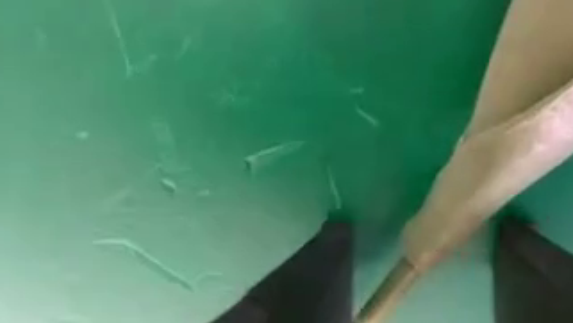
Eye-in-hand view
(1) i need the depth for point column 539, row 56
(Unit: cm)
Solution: 7.5
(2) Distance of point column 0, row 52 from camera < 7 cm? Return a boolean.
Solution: false
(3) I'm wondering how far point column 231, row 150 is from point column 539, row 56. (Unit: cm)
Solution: 5.0
